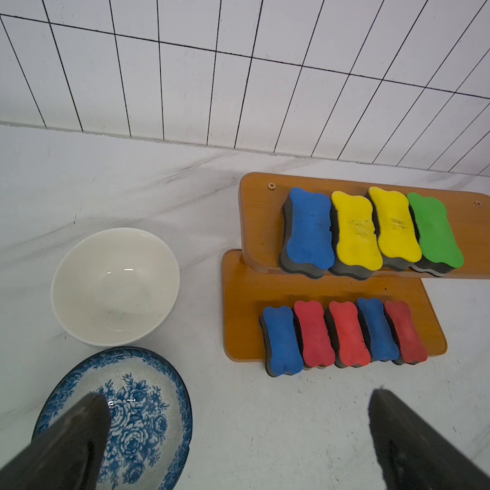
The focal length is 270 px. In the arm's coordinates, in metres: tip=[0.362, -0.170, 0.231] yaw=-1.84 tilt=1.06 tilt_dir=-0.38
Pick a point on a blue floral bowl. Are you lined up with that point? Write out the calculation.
Blue floral bowl: at (181, 394)
Where the gripper would land if lowered straight down: (191, 422)
Offset right in the image: about -0.010 m
Offset up in the image: about 0.019 m
Image right, in the arm's axes = (cos(yaw), sin(yaw)) = (cos(-1.84), sin(-1.84)) = (-0.266, -0.964)
Image up, in the arm's axes = (-sin(yaw), cos(yaw)) = (0.964, -0.266)
Move = offset right * image right + offset up * image up = -0.010 * (-0.266, -0.964) + 0.019 * (0.964, -0.266) = (0.021, 0.005) m
New position = tip + move = (0.362, -0.170) + (0.021, 0.005) = (0.383, -0.165) m
Distance to move = sqrt(0.021^2 + 0.005^2) = 0.022 m
Lined up (within 0.02 m)? 0.022 >= 0.02, so no
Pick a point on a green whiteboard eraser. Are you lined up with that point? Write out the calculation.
Green whiteboard eraser: at (433, 231)
Where the gripper would land if lowered straight down: (191, 422)
Offset right in the image: about 0.185 m
Offset up in the image: about 0.128 m
Image right, in the arm's axes = (cos(yaw), sin(yaw)) = (cos(-1.84), sin(-1.84)) = (-0.266, -0.964)
Image up, in the arm's axes = (-sin(yaw), cos(yaw)) = (0.964, -0.266)
Move = offset right * image right + offset up * image up = 0.185 * (-0.266, -0.964) + 0.128 * (0.964, -0.266) = (0.074, -0.212) m
New position = tip + move = (0.362, -0.170) + (0.074, -0.212) = (0.436, -0.382) m
Distance to move = sqrt(0.074^2 + (-0.212)^2) = 0.225 m
Lined up (within 0.02 m)? 0.225 >= 0.02, so no
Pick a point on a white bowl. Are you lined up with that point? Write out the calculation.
White bowl: at (79, 263)
Where the gripper would land if lowered straight down: (191, 422)
Offset right in the image: about -0.125 m
Offset up in the image: about 0.131 m
Image right, in the arm's axes = (cos(yaw), sin(yaw)) = (cos(-1.84), sin(-1.84)) = (-0.266, -0.964)
Image up, in the arm's axes = (-sin(yaw), cos(yaw)) = (0.964, -0.266)
Move = offset right * image right + offset up * image up = -0.125 * (-0.266, -0.964) + 0.131 * (0.964, -0.266) = (0.160, 0.086) m
New position = tip + move = (0.362, -0.170) + (0.160, 0.086) = (0.522, -0.084) m
Distance to move = sqrt(0.160^2 + 0.086^2) = 0.182 m
Lined up (within 0.02 m)? 0.182 >= 0.02, so no
